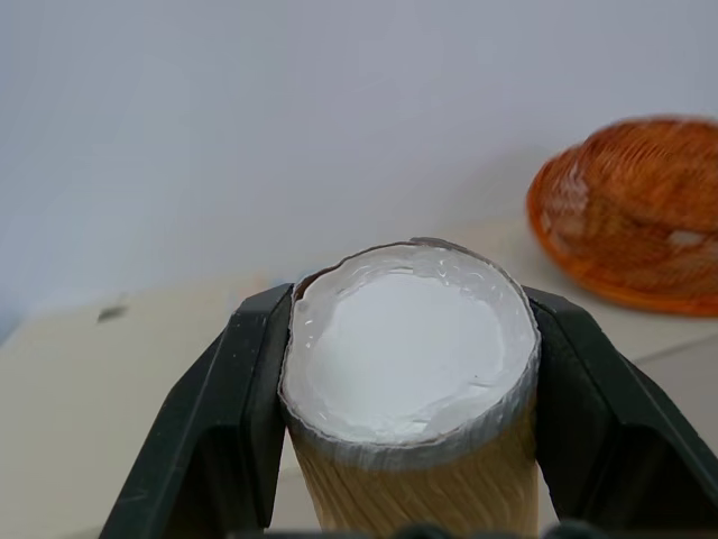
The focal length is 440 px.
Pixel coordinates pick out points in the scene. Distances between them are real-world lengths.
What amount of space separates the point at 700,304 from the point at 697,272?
2.8 centimetres

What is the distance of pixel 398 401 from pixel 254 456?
0.024 meters

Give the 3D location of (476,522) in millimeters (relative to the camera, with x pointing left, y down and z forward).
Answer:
(-20, 43, 75)

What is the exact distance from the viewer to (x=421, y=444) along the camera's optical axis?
6.4cm

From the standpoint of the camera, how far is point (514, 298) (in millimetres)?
85

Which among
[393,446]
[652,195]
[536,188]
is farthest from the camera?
[536,188]

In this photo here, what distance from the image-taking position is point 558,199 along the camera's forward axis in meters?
0.461

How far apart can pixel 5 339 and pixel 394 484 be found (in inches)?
21.58

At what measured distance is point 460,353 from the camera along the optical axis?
7.7cm

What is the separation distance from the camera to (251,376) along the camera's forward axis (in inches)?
2.60

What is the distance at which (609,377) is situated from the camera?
6.3cm

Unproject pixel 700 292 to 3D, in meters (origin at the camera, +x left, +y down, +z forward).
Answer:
(-0.287, 0.019, 0.369)

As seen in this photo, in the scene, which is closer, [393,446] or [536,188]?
[393,446]

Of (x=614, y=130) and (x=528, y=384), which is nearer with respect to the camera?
(x=528, y=384)

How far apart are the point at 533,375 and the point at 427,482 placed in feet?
0.079

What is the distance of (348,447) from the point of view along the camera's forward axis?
66mm

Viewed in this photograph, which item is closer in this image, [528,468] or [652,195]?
[528,468]

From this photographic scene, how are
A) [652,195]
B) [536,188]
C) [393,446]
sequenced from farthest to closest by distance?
[536,188] → [652,195] → [393,446]

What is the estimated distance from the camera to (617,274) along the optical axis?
403mm

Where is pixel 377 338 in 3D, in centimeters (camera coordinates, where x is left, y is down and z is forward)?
(-0.3, 1.3, 8.3)

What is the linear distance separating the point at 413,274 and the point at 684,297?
15.06 inches

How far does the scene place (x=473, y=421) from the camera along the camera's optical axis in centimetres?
6.5

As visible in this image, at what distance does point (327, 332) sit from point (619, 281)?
39.9 centimetres
